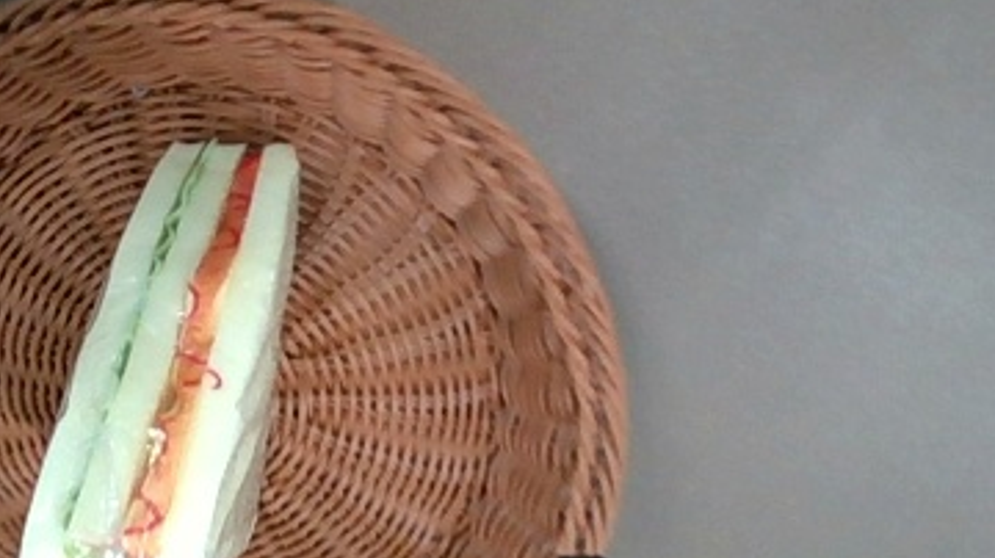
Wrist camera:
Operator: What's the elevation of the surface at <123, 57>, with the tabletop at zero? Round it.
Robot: around 3 centimetres
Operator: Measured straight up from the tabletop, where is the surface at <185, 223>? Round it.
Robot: around 5 centimetres
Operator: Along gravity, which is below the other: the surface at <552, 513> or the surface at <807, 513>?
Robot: the surface at <807, 513>
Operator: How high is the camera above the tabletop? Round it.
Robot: around 38 centimetres
